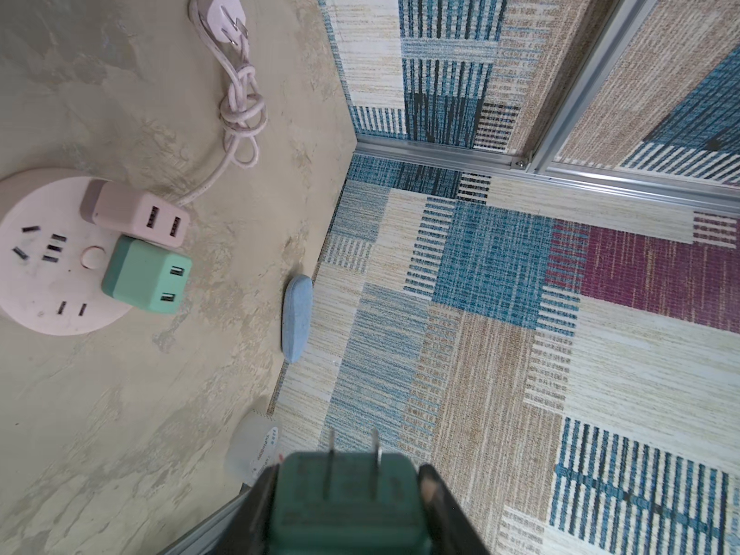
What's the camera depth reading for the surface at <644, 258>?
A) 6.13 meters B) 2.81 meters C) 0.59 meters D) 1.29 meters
C
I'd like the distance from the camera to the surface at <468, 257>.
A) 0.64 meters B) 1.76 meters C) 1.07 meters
A
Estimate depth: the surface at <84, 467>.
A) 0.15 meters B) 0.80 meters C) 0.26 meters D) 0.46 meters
C
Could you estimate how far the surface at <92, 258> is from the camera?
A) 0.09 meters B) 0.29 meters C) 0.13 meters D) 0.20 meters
D
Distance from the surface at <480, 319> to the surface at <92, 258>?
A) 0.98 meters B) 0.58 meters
B
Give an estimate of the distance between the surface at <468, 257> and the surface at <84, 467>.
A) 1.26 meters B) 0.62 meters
B
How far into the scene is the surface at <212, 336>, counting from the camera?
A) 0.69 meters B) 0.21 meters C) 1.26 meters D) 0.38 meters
D
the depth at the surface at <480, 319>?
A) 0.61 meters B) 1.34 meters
A
